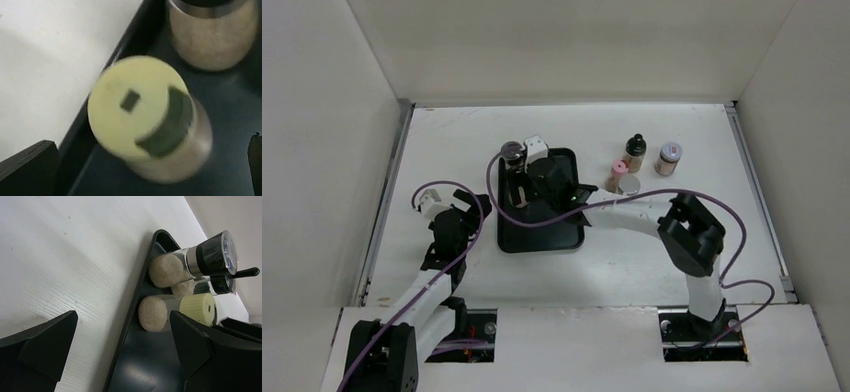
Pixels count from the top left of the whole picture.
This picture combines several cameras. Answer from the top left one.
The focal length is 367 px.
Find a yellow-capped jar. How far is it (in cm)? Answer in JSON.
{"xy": [144, 117], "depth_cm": 16.0}
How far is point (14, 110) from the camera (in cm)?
28.8
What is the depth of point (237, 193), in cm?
24.9
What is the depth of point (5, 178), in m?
0.101
